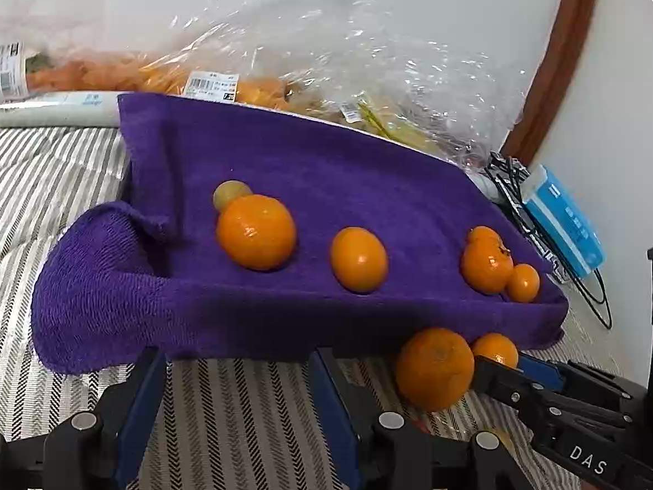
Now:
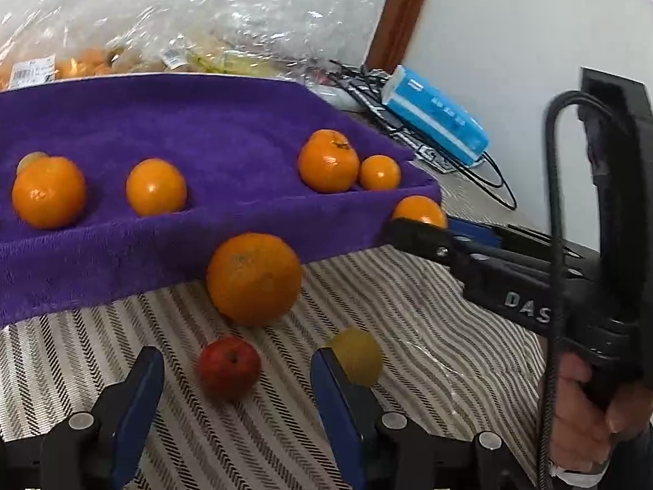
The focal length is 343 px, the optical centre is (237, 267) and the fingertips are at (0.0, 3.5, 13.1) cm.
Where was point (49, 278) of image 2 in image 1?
[257, 327]
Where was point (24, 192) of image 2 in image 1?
[237, 226]
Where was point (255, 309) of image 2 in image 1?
[436, 400]
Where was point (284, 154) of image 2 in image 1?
[448, 243]
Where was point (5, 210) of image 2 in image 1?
[196, 230]
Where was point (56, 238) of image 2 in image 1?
[277, 293]
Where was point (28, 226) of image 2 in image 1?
[232, 260]
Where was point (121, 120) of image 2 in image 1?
[305, 166]
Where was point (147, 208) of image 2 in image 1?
[354, 277]
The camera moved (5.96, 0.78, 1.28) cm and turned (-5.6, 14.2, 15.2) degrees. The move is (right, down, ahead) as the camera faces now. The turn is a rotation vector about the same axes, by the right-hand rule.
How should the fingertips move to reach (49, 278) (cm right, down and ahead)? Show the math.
Same point in image 1: (257, 327)
Lens distortion: too large to triangulate
Depth by eye ≈ 12.5 cm
Right of the camera ≈ -7.7 cm
Down from the camera ≈ 0.4 cm
From the fingertips = (right, down, depth) - fingertips = (-7.7, 0.4, 12.5) - (0.0, 3.5, 13.1) = (-7.7, -3.1, -0.6) cm
If I closed now, would that point be between the fingertips? no
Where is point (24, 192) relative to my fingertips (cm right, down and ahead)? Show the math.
Same point in image 1: (237, 226)
Lens distortion: too large to triangulate
Depth by eye ≈ 14.4 cm
Right of the camera ≈ -10.6 cm
Down from the camera ≈ -3.7 cm
From the fingertips = (right, down, depth) - fingertips = (-10.6, -3.7, 14.4) - (0.0, 3.5, 13.1) = (-10.6, -7.2, 1.3) cm
If I closed now, would that point be between the fingertips? no
